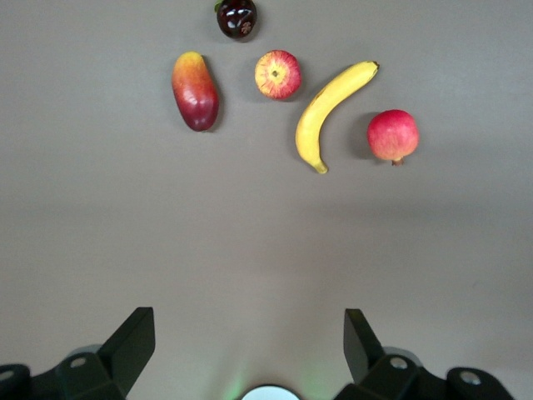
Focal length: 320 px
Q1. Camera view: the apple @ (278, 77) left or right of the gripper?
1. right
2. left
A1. 1

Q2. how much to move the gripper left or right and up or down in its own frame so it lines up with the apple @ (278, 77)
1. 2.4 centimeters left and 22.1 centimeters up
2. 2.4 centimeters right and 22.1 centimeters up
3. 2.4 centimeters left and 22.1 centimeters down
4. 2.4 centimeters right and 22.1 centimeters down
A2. 2

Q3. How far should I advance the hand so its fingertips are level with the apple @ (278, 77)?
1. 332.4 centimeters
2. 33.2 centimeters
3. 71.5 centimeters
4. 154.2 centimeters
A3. 2

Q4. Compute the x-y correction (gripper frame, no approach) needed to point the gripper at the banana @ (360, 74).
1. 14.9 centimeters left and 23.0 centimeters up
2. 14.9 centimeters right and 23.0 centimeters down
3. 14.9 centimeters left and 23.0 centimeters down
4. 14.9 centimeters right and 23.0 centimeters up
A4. 4

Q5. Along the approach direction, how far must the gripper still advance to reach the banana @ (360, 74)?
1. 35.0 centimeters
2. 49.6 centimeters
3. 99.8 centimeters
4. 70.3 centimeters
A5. 1

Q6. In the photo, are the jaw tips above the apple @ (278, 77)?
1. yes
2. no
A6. 2

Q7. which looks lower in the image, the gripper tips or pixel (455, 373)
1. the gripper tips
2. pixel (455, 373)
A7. 2

